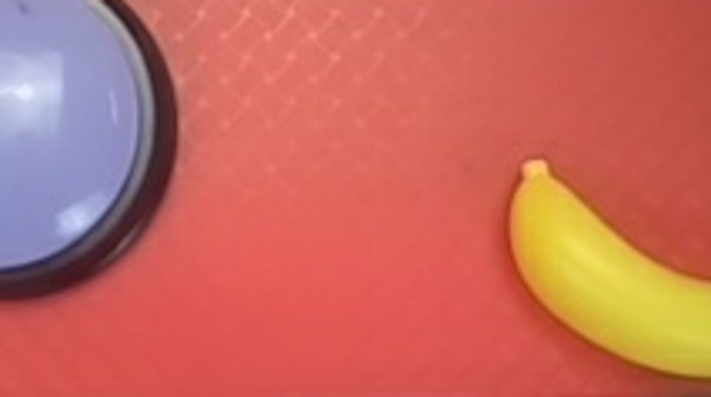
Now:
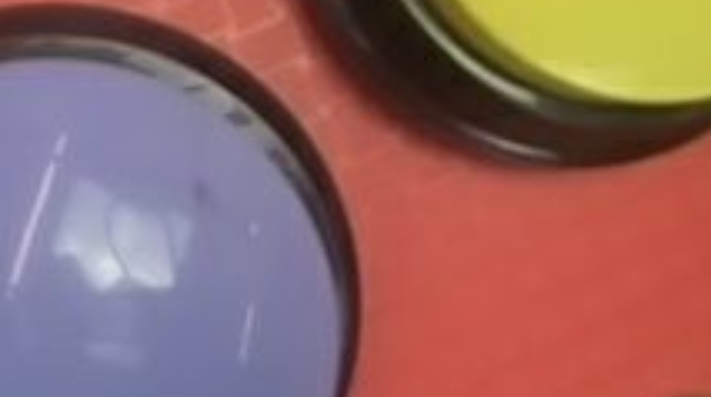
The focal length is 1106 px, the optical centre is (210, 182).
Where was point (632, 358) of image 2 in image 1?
[354, 39]
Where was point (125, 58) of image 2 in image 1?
out of view
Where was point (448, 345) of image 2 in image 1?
[240, 72]
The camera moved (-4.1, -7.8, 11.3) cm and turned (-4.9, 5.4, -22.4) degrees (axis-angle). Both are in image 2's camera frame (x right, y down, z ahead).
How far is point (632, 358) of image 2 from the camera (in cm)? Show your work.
Match in image 1: (354, 39)
Lens distortion: small
With the camera's turn undone = (354, 39) rotated by (4.9, -5.4, 22.4) degrees = (315, -8)
Shift in y = -8 - 358 = -366 px
Pixels from centre = -8 - 182 = -190 px
Depth = (focal length · move down - pixels from centre · move ahead) / shift = (1106 · (-7.8) - (-190) · 11.3) / (-366) = (-8626.8 - (-2147)) / (-366) = -6479.8 / (-366) = 17.7 cm
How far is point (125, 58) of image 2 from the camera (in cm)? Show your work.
Match in image 1: out of view, so can't triangulate
Estimated depth ≈ 13.8 cm
